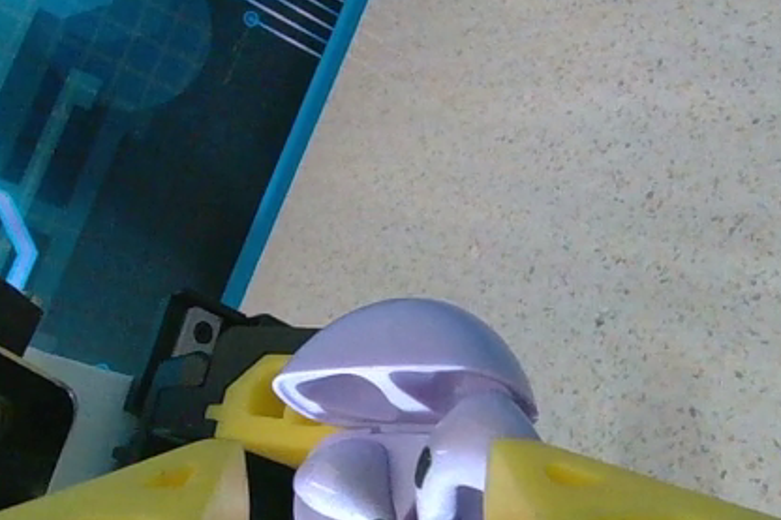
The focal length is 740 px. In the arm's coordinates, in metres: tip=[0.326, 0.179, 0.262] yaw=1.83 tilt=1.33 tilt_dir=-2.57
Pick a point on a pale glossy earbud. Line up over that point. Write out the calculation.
Pale glossy earbud: pixel (453, 460)
Going straight down, the gripper lands at: (441, 496)
Gap right in the image: about 0.003 m
Gap up in the image: about 0.004 m
Image right, in the arm's axes = (cos(yaw), sin(yaw)) = (cos(1.83), sin(1.83)) = (-0.256, 0.967)
Image up, in the arm's axes = (-sin(yaw), cos(yaw)) = (-0.967, -0.256)
Move = gap right * image right + gap up * image up = 0.003 * (-0.256, 0.967) + 0.004 * (-0.967, -0.256) = (-0.005, 0.002) m
Goal = tip + move = (0.326, 0.179) + (-0.005, 0.002) = (0.321, 0.181) m
Length of the move = sqrt((-0.005)^2 + 0.002^2) = 0.005 m
Lined up before moving (within 0.02 m)? 0.005 < 0.02, so yes
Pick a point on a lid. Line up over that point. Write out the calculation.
Lid: pixel (398, 361)
Going straight down, the gripper lands at: (441, 496)
Gap right in the image: about -0.001 m
Gap up in the image: about 0.019 m
Image right, in the arm's axes = (cos(yaw), sin(yaw)) = (cos(1.83), sin(1.83)) = (-0.256, 0.967)
Image up, in the arm's axes = (-sin(yaw), cos(yaw)) = (-0.967, -0.256)
Move = gap right * image right + gap up * image up = -0.001 * (-0.256, 0.967) + 0.019 * (-0.967, -0.256) = (-0.018, -0.006) m
Goal = tip + move = (0.326, 0.179) + (-0.018, -0.006) = (0.308, 0.173) m
Length of the move = sqrt((-0.018)^2 + (-0.006)^2) = 0.019 m
Lined up before moving (within 0.02 m)? 0.019 < 0.02, so yes
